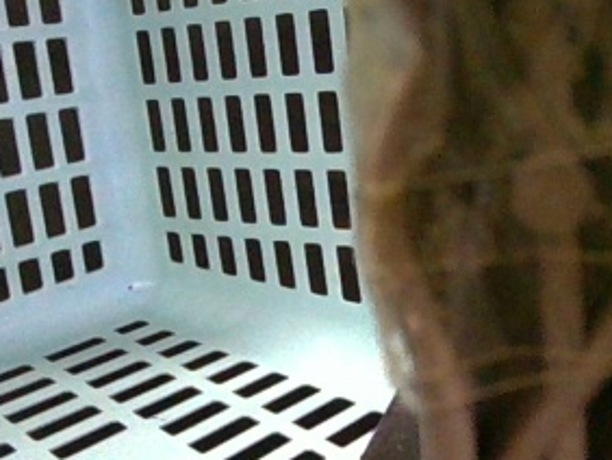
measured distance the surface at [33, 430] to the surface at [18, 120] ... 0.131 m
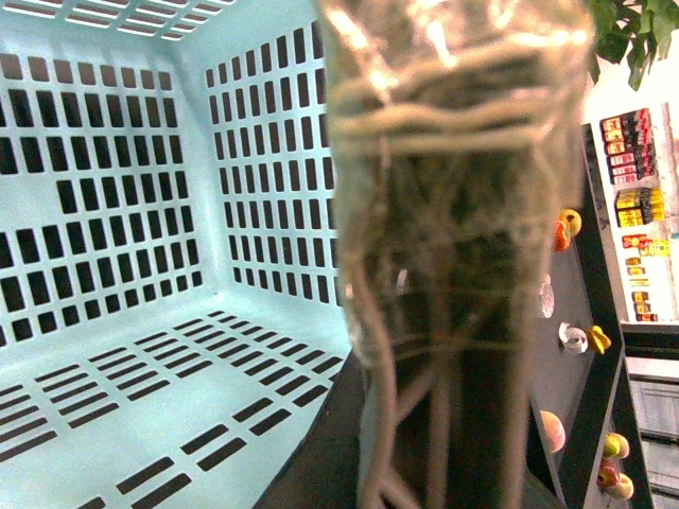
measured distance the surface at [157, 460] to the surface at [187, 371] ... 0.073 m
